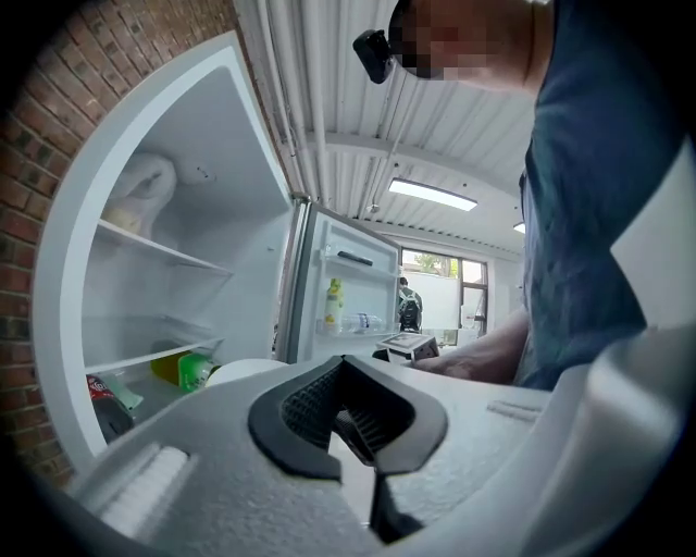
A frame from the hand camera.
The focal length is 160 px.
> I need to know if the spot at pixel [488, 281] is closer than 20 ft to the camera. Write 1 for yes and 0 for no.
1
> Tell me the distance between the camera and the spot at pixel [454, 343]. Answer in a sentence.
The spot at pixel [454, 343] appears at a camera distance of 10.0 ft.
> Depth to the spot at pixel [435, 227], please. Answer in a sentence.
The z-distance from the camera to the spot at pixel [435, 227] is 9.8 ft.
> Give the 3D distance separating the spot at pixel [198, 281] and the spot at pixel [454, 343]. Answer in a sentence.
Measured point to point, the spot at pixel [198, 281] and the spot at pixel [454, 343] are 13.3 ft apart.
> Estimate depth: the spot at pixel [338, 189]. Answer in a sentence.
Judging by eye, the spot at pixel [338, 189] is 7.7 ft from the camera.
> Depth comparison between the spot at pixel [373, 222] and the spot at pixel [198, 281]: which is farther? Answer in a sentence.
Between the spot at pixel [373, 222] and the spot at pixel [198, 281], the object deeper in the scene is the spot at pixel [373, 222].
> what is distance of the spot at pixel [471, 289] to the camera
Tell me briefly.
The spot at pixel [471, 289] sits 10.9 ft from the camera.
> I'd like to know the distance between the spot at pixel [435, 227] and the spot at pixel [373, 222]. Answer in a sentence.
Taking depth into account, the spot at pixel [435, 227] and the spot at pixel [373, 222] are 4.2 ft apart.
